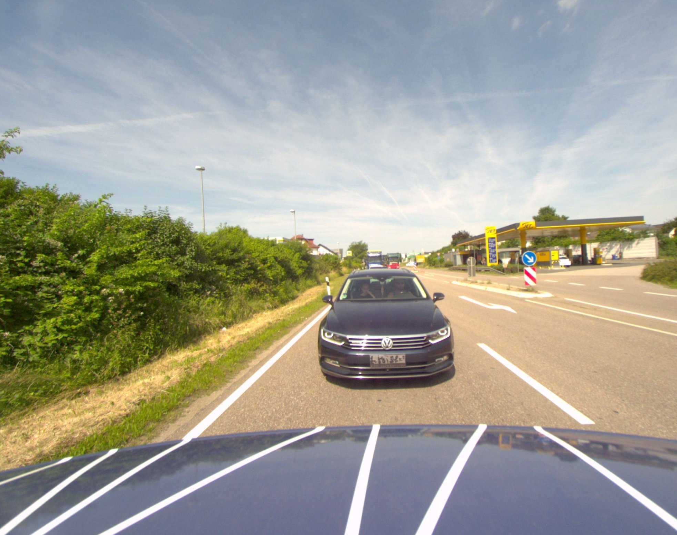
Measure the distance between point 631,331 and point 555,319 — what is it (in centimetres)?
187

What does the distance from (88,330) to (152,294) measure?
1762mm

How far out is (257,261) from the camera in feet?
54.7

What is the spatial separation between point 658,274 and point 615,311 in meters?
11.9

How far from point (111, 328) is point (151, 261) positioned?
312 centimetres

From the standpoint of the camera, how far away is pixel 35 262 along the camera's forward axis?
6.96 m

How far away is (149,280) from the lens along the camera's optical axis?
8.62 m

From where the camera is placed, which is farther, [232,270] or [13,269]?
[232,270]

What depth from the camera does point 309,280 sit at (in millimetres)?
26872

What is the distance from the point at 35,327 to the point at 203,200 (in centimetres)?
1873

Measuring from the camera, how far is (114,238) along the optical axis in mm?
8764

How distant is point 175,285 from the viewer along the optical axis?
10.8 meters

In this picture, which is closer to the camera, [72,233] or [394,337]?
[394,337]

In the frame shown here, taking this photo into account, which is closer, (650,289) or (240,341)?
(240,341)

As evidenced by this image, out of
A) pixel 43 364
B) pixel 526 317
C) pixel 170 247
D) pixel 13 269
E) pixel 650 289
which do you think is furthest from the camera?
pixel 650 289

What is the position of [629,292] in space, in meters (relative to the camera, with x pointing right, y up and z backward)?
(13.60, -1.16, -13.08)

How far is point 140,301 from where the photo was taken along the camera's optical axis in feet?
27.5

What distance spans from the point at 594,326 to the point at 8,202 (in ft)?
45.4

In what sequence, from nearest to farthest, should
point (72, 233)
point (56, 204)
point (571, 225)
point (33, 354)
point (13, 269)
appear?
point (33, 354) → point (13, 269) → point (72, 233) → point (56, 204) → point (571, 225)

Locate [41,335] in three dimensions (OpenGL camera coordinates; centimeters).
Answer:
(-511, -119, -621)

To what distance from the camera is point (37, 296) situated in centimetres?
669

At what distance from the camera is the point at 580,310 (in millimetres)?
8992

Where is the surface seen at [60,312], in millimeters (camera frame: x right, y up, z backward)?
(-4805, -789, -6197)
